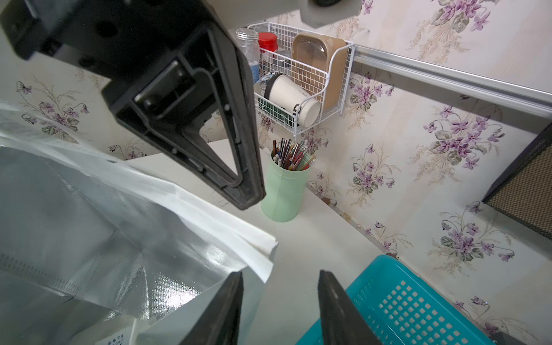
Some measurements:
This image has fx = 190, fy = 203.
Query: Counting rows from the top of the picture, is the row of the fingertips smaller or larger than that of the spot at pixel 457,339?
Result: smaller
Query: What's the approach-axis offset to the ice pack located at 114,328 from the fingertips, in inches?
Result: 3.2
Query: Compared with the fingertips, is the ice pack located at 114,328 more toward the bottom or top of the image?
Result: bottom
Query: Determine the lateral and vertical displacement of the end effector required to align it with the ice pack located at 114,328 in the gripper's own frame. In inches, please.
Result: left 8.8 and down 8.2
